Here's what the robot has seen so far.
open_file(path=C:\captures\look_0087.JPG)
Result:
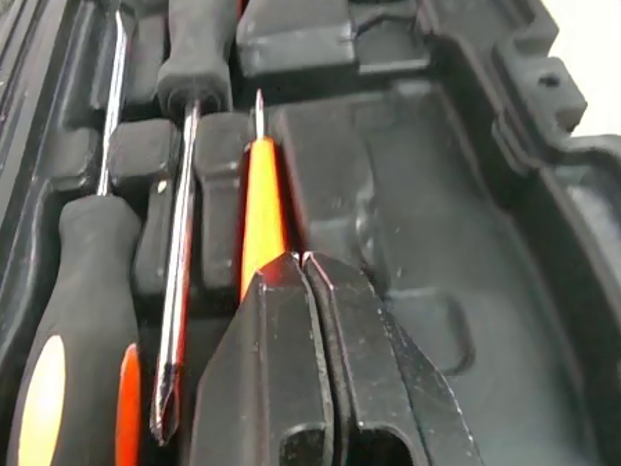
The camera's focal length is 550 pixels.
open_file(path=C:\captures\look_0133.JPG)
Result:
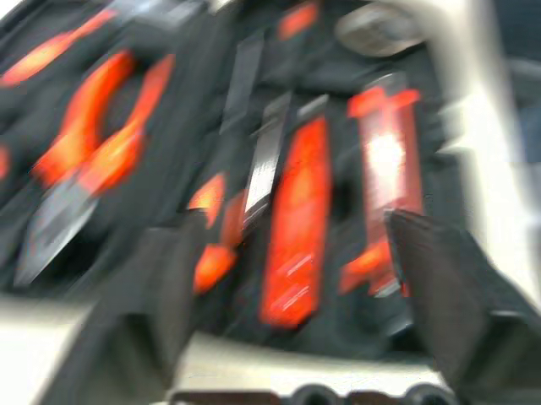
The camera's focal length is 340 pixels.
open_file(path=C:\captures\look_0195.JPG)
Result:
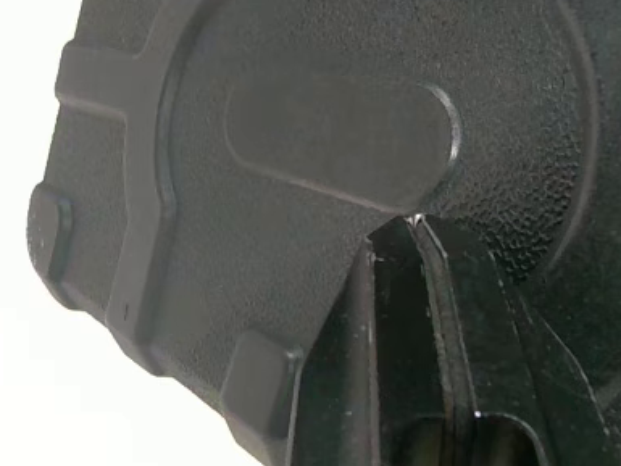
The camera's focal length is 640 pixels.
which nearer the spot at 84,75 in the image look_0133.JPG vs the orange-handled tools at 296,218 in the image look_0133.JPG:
the orange-handled tools at 296,218 in the image look_0133.JPG
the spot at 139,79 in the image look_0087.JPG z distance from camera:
16 centimeters
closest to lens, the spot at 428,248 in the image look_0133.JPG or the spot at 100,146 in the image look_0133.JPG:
the spot at 428,248 in the image look_0133.JPG
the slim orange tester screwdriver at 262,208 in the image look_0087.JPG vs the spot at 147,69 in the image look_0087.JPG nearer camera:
the slim orange tester screwdriver at 262,208 in the image look_0087.JPG
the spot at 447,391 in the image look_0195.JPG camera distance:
6 centimeters
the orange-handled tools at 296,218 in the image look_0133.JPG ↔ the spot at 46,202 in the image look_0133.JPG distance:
11 centimeters
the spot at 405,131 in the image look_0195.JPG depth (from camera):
11 centimeters
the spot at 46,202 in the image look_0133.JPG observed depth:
15 centimeters
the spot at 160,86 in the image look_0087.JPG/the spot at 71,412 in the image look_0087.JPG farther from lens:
the spot at 160,86 in the image look_0087.JPG
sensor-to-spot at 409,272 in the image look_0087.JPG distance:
13 centimeters
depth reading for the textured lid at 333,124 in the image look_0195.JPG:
12 centimeters
